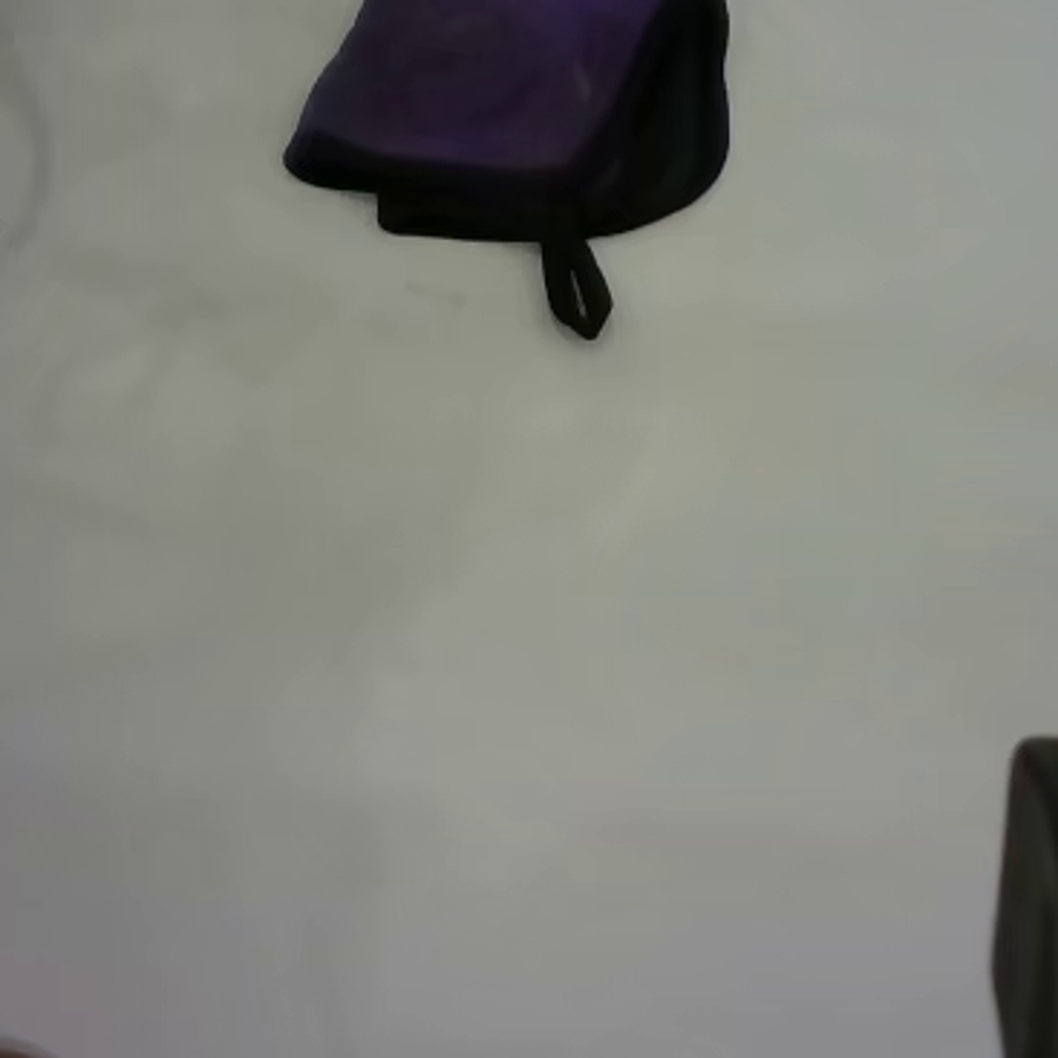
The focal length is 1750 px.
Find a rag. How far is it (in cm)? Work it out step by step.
Location: (511, 96)
Endpoints: (363, 1), (704, 189)
Apparent span = sqrt((704 - 363)**2 + (189 - 1)**2) = 389 px
True span ~ 13.6 cm
Depth = focal length * true span / apparent span = 1750 * 13.6 / 389 = 61.2 cm
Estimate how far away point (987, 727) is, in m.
0.48
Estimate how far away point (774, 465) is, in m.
0.52
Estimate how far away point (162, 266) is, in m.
0.56
